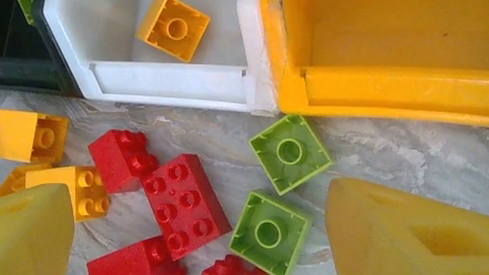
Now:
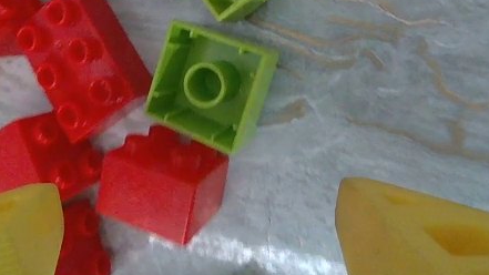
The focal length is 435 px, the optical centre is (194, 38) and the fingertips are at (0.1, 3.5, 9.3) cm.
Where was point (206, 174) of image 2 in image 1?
out of view
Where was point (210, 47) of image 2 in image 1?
[271, 208]
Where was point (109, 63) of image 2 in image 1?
[205, 209]
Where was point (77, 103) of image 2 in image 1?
[182, 234]
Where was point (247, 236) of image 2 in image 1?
out of view
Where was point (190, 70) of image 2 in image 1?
[259, 223]
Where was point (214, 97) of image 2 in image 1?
[274, 242]
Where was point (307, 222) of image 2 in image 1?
out of view
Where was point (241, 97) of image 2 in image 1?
[289, 244]
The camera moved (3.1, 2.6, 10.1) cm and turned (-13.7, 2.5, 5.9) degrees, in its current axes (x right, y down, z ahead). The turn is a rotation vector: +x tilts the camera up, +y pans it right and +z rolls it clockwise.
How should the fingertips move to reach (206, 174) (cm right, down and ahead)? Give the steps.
In image 1: out of view, so can't triangulate
Depth by eye: about 13.0 cm
Right of the camera = (x - centre x) * depth / focal length = (206 - 194) * 13.0 / 435 = 0.4 cm
Down from the camera = (y - centre y) * depth / focal length = (174 - 38) * 13.0 / 435 = 4.1 cm
From the fingertips = (right, down, depth) - fingertips = (0.4, 4.1, 13.0) - (0.1, 3.5, 9.3) = (0.3, 0.6, 3.7) cm
If I closed now, would that point be between the fingertips? no
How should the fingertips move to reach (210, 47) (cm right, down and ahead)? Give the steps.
In image 1: (271, 208)
Lens distortion: small
With the camera's turn undone = (271, 208) rotated by (13.7, -2.5, -5.9) degrees = (258, 89)
Parallax in x = 258 - 210 = 48 px
Pixels from centre = 258 - 194 = 64 px
Depth = (focal length * move right - pixels from centre * move ahead) / parallax = (435 * 3.1 - 64 * 10.1) / 48 = (1348.5 - 646.4) / 48 = 702.1 / 48 = 14.6 cm
Right of the camera = (x - centre x) * depth / focal length = (210 - 194) * 14.6 / 435 = 0.5 cm
Down from the camera = (y - centre y) * depth / focal length = (47 - 38) * 14.6 / 435 = 0.3 cm
From the fingertips = (right, down, depth) - fingertips = (0.5, 0.3, 14.6) - (0.1, 3.5, 9.3) = (0.4, -3.2, 5.3) cm
If I closed now, would that point be between the fingertips? no
